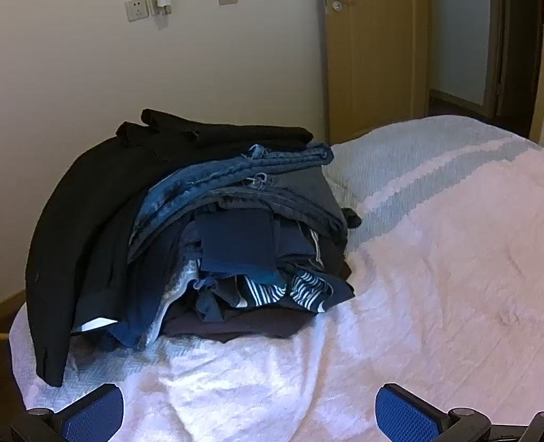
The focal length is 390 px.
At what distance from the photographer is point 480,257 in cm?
44.4

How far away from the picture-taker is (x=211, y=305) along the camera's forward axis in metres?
0.376

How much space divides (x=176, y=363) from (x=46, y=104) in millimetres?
1264

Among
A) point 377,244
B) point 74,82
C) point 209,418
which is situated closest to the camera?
point 209,418

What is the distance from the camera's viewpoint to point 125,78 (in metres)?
1.375

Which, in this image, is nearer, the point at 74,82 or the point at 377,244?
the point at 377,244

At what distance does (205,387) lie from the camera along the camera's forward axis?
1.071 ft

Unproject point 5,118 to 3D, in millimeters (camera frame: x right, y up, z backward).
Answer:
(-911, 408, -1146)

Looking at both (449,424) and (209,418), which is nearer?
(449,424)

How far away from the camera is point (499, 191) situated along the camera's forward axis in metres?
0.548

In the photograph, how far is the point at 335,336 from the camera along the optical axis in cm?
37.5

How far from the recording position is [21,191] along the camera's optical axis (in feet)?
4.186

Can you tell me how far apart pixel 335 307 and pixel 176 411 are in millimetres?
192

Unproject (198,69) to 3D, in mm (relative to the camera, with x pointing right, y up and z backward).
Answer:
(-286, 633, -1540)

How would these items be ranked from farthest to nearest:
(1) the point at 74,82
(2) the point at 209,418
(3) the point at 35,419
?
(1) the point at 74,82 > (2) the point at 209,418 > (3) the point at 35,419

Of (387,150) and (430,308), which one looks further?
(387,150)

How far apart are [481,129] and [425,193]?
0.282 metres

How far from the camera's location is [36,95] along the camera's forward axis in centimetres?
118.7

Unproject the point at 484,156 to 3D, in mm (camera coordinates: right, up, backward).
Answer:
(371, 127, -622)

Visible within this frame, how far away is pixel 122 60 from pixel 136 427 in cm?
138.4

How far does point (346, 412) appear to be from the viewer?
12.07 inches

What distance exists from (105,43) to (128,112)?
11.58 inches

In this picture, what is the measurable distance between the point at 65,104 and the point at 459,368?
1.432 meters
